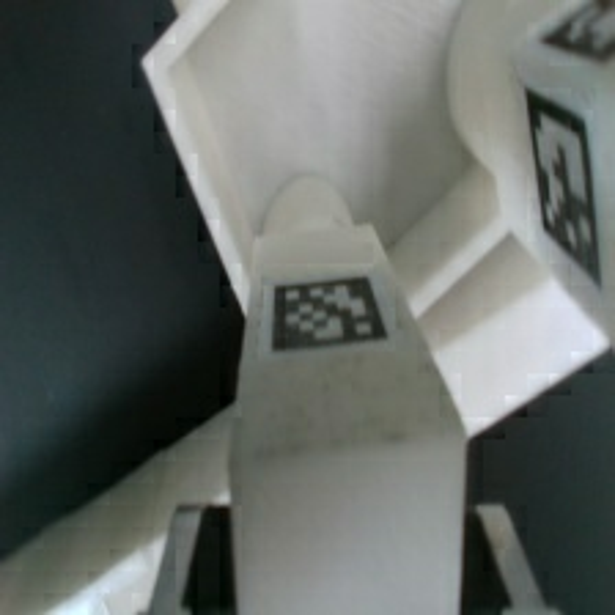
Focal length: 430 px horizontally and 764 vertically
(1) Camera-to-point at [188, 333] range? Use a full sentence.
Solution: By my estimate, the point at [188, 333] is 14.9cm from the camera.
(2) Say which is nearer to the lens: the point at [470, 402] or the point at [240, 311]. Use a full sentence.
Solution: The nearer to the camera, of the point at [470, 402] and the point at [240, 311], is the point at [470, 402].
(3) What's the camera's distance to the point at [190, 50]? Use a full sentence.
Solution: The point at [190, 50] appears at a camera distance of 12.9cm.
(4) How far is the point at [4, 75] from where the picture was taken? Use a full sentence.
Solution: Looking through the camera, the point at [4, 75] is about 12.7cm away.
